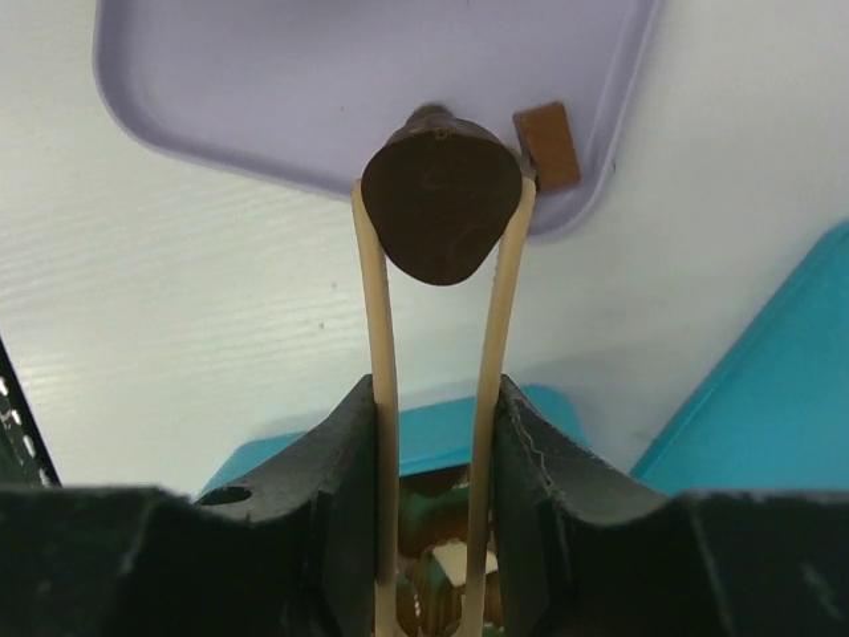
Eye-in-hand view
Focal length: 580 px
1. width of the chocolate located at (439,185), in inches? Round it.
around 1 inch
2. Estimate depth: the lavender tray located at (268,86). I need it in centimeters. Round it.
around 25 centimeters
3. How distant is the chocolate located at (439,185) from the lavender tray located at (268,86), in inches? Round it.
around 7 inches
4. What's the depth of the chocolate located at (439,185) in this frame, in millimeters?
around 109 millimeters
